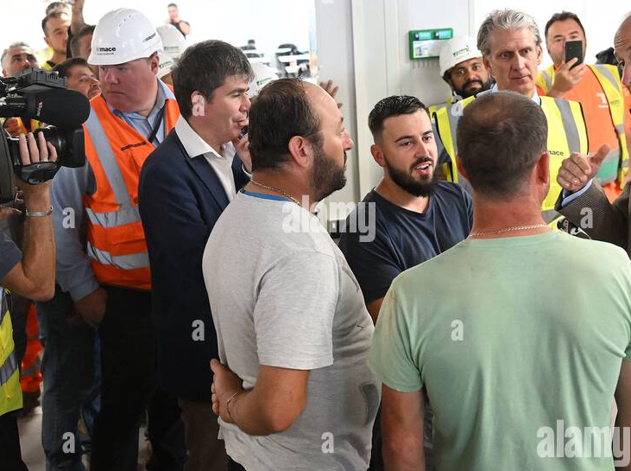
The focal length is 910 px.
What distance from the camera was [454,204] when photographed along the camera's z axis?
2.76m

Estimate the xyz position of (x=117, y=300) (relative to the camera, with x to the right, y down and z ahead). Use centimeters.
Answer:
(-71, 23, 328)

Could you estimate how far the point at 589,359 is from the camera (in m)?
1.67

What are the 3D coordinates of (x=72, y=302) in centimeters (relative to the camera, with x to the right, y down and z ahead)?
(-95, 26, 358)

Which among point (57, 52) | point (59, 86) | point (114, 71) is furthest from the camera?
point (57, 52)

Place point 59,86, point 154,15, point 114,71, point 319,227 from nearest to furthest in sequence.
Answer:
1. point 319,227
2. point 59,86
3. point 114,71
4. point 154,15

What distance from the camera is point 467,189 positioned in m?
2.98

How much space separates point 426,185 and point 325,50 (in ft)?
4.66

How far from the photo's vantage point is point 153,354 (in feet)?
10.6

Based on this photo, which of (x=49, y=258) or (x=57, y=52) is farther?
(x=57, y=52)

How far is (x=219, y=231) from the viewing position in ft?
6.77

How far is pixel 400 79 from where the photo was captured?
155 inches

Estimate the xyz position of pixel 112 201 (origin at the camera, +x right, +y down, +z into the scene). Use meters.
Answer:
(-0.72, -0.12, 3.23)

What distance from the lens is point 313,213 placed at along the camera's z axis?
214 cm

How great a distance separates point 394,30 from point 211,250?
2.10 m

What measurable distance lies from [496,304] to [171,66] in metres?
3.75

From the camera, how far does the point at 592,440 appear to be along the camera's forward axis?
1705 mm

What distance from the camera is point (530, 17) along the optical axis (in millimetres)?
3725

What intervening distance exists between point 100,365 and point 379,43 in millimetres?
1786

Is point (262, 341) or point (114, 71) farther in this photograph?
point (114, 71)

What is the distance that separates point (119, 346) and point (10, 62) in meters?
2.92

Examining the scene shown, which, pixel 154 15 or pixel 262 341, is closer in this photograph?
pixel 262 341

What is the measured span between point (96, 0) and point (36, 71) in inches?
510
